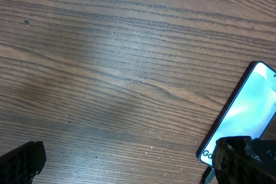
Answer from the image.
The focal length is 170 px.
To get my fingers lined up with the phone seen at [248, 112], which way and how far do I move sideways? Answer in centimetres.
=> Around 17.6 centimetres right.
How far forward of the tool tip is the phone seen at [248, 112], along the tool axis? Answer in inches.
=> 4.8 inches along the approach axis.
